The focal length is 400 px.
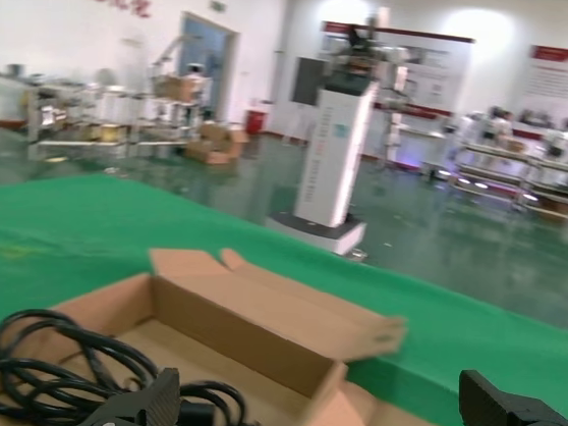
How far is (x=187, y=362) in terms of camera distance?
404mm

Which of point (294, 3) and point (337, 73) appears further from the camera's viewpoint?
point (294, 3)

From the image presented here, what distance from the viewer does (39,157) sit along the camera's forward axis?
400.6 cm

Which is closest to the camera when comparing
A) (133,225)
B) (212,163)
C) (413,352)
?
(413,352)

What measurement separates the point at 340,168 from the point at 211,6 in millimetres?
4570

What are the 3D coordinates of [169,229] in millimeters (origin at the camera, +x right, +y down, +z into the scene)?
(-211, 31, 739)

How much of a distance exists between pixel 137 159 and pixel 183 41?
2104 mm

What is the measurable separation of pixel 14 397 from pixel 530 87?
6.790 meters

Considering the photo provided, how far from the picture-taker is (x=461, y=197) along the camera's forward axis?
5589 mm

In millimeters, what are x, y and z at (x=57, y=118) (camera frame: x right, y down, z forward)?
(-2480, -1032, 4363)

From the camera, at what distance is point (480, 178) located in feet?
19.043

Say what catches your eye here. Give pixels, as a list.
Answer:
- coiled cord (53, 364)

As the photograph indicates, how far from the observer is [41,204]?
2.385 ft

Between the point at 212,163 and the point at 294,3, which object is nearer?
the point at 212,163

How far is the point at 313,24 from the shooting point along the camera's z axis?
6.697m

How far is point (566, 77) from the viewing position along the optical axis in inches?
214.15

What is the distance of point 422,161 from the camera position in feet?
20.392

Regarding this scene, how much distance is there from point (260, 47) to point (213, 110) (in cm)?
138.9
